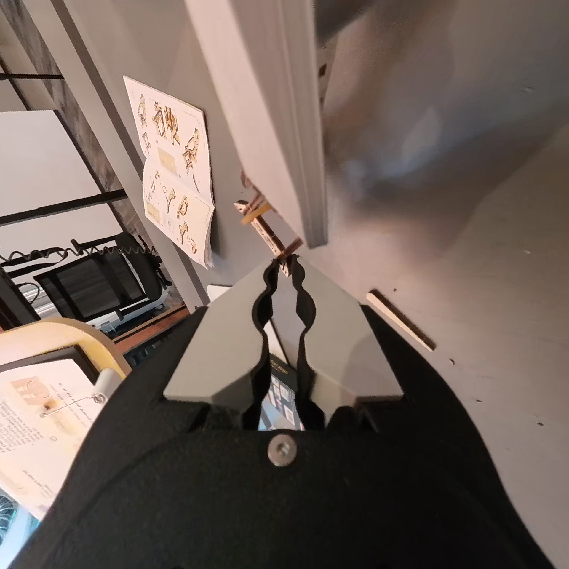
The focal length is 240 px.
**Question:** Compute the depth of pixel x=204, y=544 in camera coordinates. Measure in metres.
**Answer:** 0.038 m.

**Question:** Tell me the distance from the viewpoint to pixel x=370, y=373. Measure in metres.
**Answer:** Roughly 0.069 m from the viewpoint.

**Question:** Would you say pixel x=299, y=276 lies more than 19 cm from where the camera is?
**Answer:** no

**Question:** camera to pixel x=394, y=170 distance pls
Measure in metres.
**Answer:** That's 0.123 m.

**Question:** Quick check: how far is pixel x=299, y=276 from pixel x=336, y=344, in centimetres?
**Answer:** 4.6 cm

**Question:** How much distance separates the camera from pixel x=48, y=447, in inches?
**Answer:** Looks like 10.4 in.

